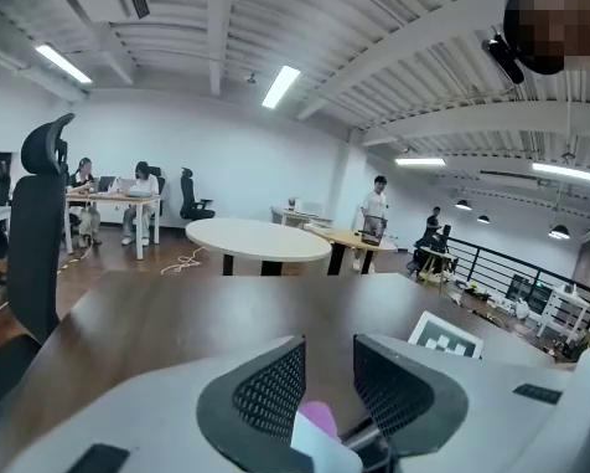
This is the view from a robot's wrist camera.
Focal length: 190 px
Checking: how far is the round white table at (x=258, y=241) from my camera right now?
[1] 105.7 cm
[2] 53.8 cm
1
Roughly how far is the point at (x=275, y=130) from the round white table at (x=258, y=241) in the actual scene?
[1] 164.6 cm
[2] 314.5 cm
2
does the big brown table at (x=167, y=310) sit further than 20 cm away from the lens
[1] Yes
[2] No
1
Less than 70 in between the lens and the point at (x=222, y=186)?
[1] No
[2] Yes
1
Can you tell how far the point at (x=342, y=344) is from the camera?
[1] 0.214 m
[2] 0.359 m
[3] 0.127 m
2
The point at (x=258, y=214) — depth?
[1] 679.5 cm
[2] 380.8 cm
2
